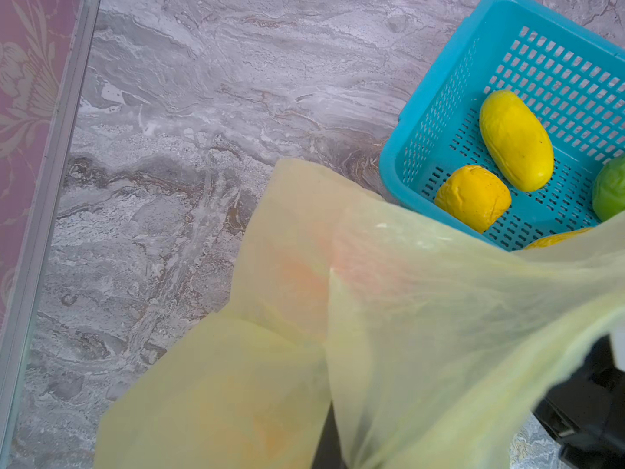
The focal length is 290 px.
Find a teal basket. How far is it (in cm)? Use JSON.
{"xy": [608, 104], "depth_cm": 32.4}
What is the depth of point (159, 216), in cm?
32.6
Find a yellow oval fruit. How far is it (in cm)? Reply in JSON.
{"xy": [515, 137], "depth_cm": 32.7}
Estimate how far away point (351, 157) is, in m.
0.362
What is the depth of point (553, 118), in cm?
36.4
